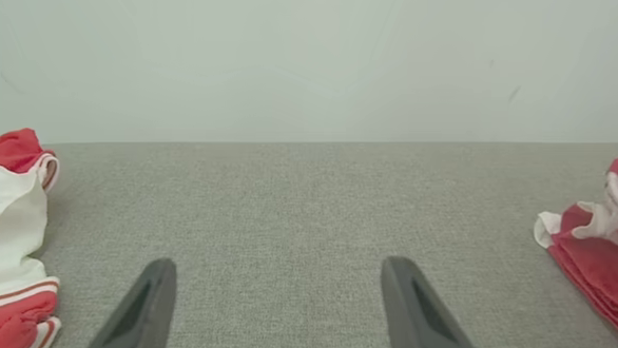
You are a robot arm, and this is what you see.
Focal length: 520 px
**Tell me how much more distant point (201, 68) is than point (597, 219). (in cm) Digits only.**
32.2

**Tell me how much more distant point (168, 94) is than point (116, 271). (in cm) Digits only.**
32.7

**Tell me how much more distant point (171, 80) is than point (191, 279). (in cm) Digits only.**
32.7

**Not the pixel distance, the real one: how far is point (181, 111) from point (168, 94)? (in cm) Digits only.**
2.5

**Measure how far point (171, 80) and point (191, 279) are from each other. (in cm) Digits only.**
37.7

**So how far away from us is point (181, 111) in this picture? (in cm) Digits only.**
60.9

